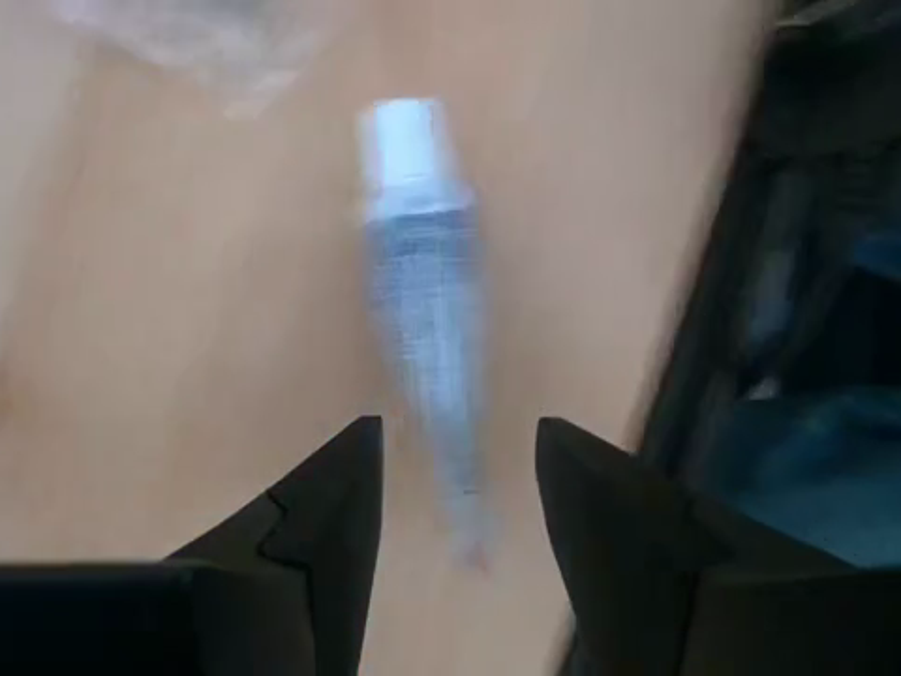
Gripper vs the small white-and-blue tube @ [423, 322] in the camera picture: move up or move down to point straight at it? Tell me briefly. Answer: Should be up.
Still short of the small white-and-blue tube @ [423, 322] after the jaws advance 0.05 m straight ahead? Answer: no
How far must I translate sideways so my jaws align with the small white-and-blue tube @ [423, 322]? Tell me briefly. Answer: About 0.007 m left, I think.
